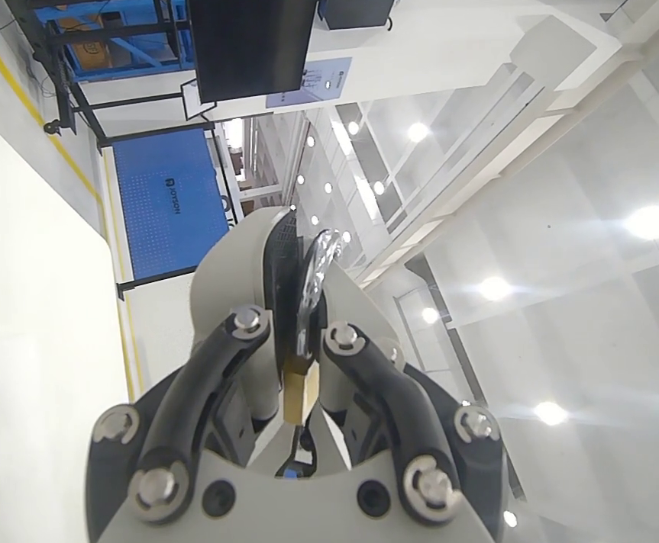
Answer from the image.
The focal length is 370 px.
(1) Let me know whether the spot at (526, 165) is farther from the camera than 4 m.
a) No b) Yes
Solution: b
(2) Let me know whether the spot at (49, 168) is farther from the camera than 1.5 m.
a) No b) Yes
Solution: b
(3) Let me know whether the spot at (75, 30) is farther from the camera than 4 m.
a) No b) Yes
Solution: a
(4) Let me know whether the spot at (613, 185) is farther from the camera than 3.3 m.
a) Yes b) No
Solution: a
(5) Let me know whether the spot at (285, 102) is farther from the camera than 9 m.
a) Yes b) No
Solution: b
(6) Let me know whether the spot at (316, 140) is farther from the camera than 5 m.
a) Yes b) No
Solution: a
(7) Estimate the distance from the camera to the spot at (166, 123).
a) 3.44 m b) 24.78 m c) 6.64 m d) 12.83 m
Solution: a
